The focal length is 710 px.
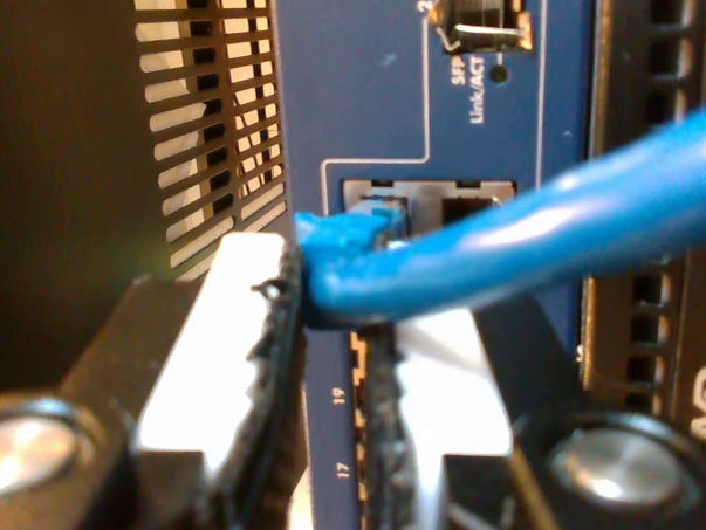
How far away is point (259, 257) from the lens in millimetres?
98

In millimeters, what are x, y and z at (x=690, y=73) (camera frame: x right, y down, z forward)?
(37, -21, 78)

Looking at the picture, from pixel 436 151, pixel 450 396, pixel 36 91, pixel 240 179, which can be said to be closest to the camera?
pixel 450 396

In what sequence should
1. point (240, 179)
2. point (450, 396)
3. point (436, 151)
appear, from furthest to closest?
1. point (240, 179)
2. point (436, 151)
3. point (450, 396)

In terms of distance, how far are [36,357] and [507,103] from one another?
0.771 feet

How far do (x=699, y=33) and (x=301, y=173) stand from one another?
0.179ft

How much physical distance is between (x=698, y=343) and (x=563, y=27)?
0.140 feet

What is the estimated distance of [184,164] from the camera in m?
0.37

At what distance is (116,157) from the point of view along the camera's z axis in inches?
12.31

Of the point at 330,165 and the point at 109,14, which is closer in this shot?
the point at 330,165

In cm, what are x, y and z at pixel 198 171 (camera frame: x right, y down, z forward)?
(-8.3, -5.1, 38.5)

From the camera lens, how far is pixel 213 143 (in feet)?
1.32

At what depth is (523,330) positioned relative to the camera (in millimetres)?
84

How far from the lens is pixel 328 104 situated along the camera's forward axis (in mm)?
101

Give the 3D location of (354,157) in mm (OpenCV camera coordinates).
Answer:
(0, -16, 103)

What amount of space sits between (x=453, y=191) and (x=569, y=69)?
2.2cm

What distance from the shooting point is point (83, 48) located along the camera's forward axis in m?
0.29

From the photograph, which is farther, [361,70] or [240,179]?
[240,179]

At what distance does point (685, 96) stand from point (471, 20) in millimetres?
28

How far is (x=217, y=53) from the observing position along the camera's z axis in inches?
15.73

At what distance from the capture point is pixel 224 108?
41.2 cm

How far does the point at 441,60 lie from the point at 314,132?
0.02 m
